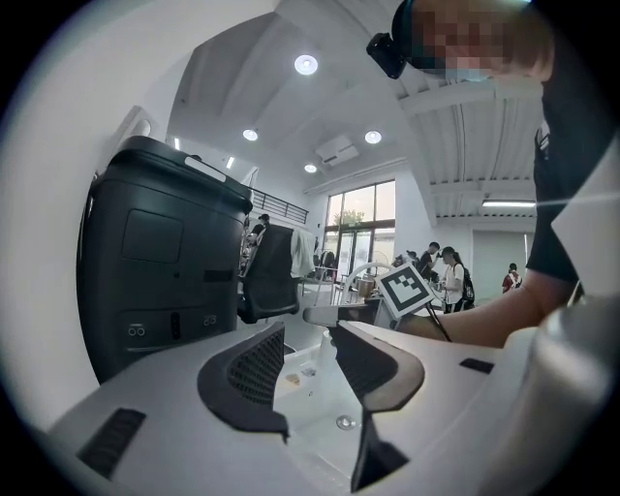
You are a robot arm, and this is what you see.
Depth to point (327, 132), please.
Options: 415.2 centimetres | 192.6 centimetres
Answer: 415.2 centimetres
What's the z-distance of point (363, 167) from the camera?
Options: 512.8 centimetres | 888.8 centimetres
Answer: 512.8 centimetres
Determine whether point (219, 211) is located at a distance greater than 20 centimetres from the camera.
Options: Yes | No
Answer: Yes
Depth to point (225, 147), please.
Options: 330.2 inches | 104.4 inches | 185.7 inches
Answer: 185.7 inches
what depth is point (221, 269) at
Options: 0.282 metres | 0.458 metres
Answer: 0.458 metres
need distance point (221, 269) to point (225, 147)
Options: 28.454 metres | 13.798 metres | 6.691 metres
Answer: 6.691 metres
